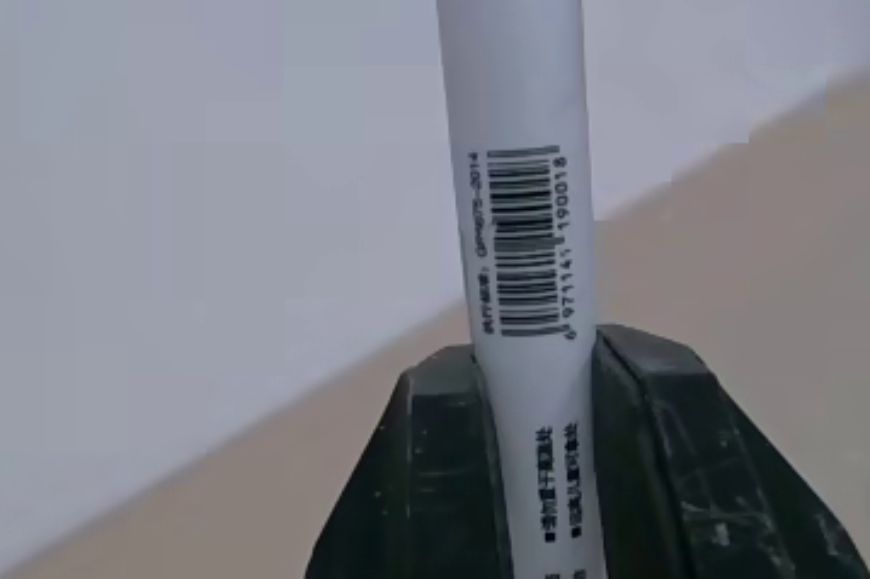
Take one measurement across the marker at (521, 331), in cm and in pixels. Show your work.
Real size ~ 1.2 cm
Edge pixels: (470, 335), (594, 327)
Apparent size = sqrt((594 - 470)**2 + (335 - 327)**2) = 124 px
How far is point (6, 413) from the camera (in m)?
0.513
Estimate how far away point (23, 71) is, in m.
0.486
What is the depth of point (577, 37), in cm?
8.5
